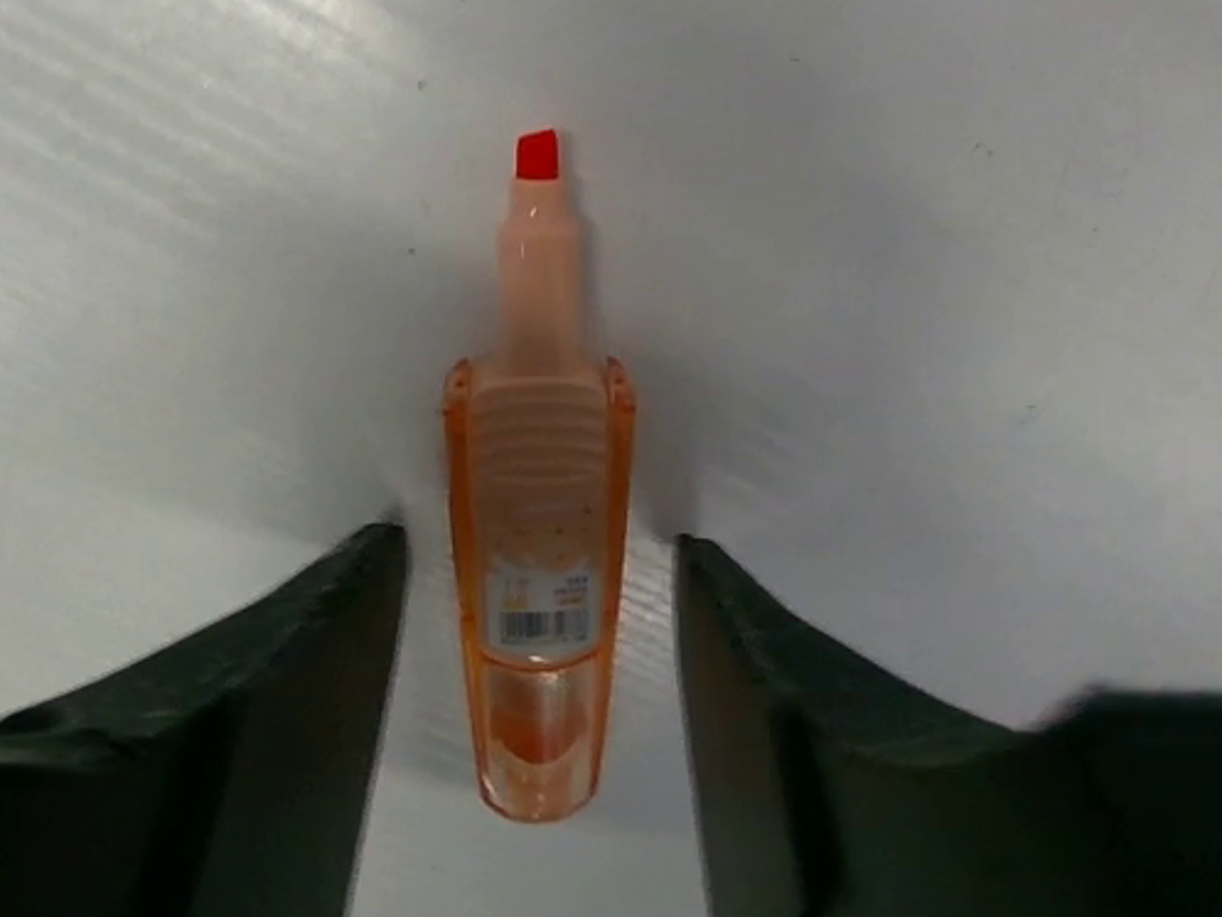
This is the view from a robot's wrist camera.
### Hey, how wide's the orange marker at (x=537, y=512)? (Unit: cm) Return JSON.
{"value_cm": 2.6}

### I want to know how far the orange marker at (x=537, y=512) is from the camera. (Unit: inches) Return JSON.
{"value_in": 5.4}

